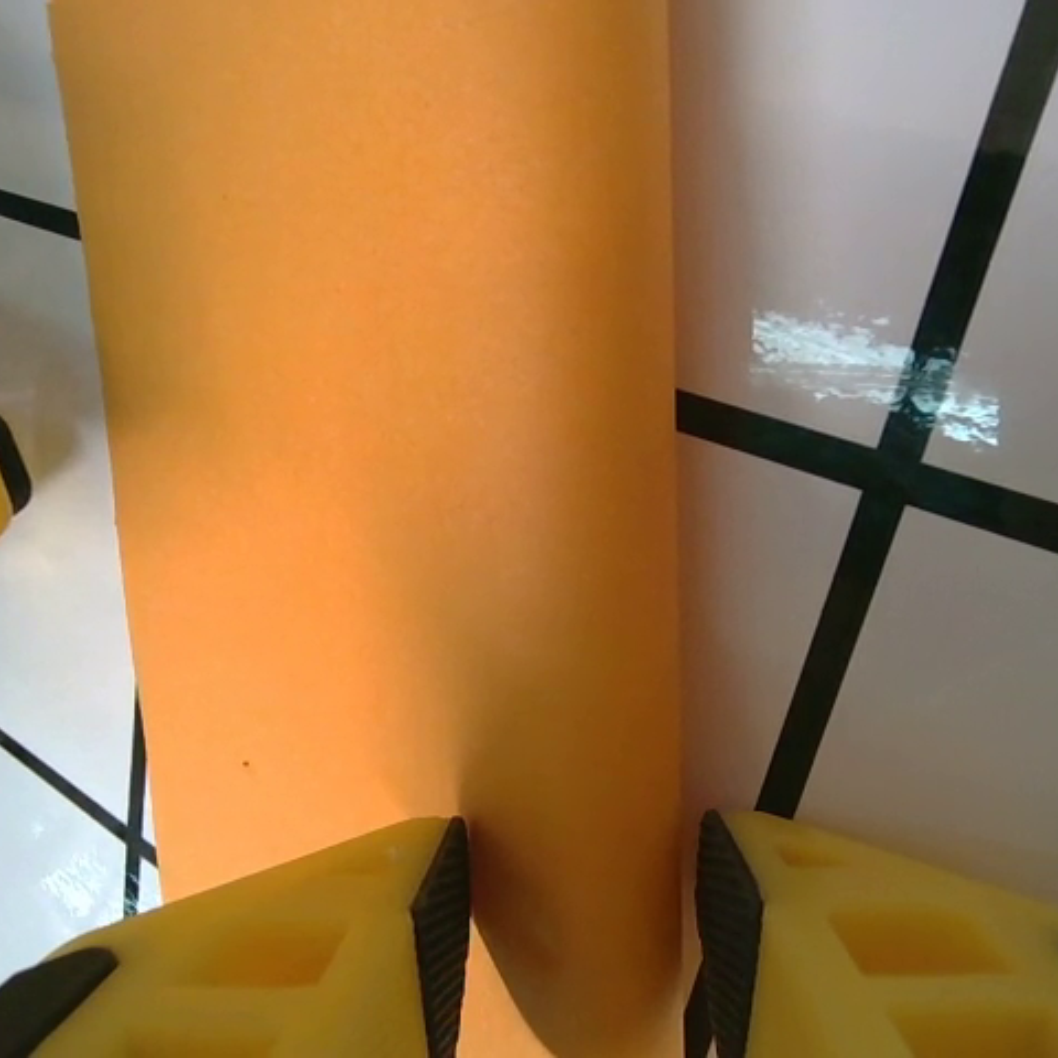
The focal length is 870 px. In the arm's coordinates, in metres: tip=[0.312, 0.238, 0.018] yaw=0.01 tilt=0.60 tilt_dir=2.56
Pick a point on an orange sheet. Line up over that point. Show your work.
Orange sheet: pixel (378, 219)
Where the gripper would land: (585, 859)
Error right in the image ≈ -0.015 m
Error up in the image ≈ 0.066 m
Image right, in the arm's axes = (cos(yaw), sin(yaw)) = (cos(0.01), sin(0.01)) = (1.000, 0.010)
Image up, in the arm's axes = (-sin(yaw), cos(yaw)) = (-0.010, 1.000)
Move = error right · image right + error up · image up = -0.015 · (1.000, 0.010) + 0.066 · (-0.010, 1.000) = (-0.016, 0.066) m
New position = tip + move = (0.312, 0.238) + (-0.016, 0.066) = (0.296, 0.304) m
Length of the move = √((-0.016)² + 0.066²) = 0.068 m
Lined up before the move (within 0.02 m)? 0.068 ≥ 0.02, so no
